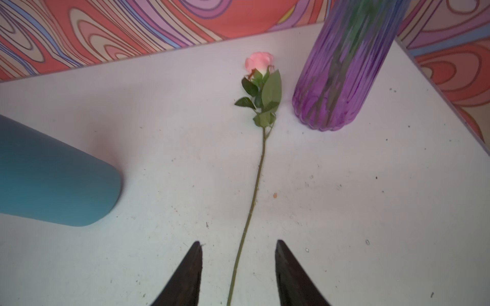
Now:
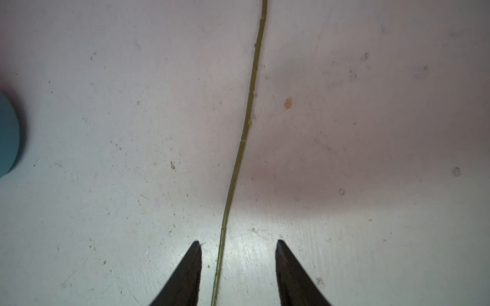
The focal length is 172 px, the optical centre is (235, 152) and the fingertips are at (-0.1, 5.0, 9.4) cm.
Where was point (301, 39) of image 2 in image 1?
[280, 165]
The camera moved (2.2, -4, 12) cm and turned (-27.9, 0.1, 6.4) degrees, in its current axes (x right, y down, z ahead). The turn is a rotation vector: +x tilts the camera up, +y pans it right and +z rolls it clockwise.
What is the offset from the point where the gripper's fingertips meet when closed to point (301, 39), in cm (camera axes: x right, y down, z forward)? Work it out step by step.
In image 1: (280, 165)
Lens distortion: small, but non-square pixels can throw off triangulation
Depth: about 13.4 cm
Right of the camera: about 5.2 cm
Down from the camera: about -8.3 cm
From the fingertips = (right, down, depth) - fingertips = (5.2, -8.3, 13.4) - (-0.1, 5.0, 9.4) = (5.3, -13.3, 4.0) cm
Between the fingers? no
